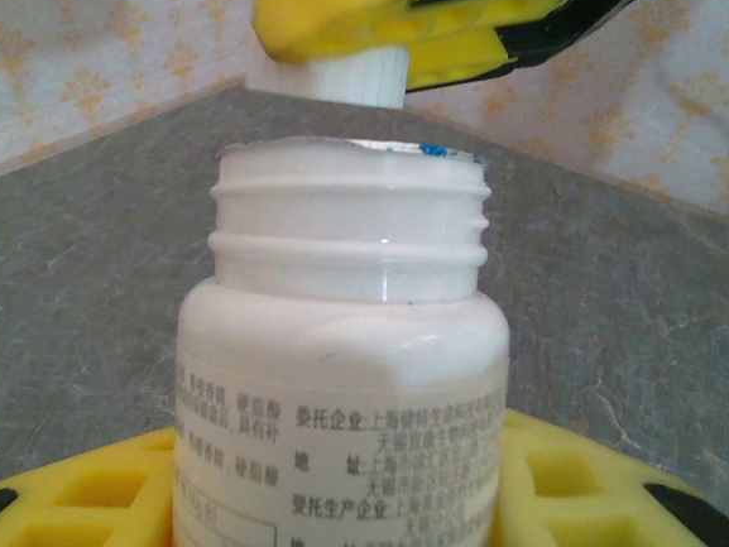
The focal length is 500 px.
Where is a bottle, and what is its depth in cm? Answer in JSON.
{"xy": [345, 320], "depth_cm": 5.4}
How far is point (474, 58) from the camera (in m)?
0.147
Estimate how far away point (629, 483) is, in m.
0.061
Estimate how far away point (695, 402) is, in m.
0.334
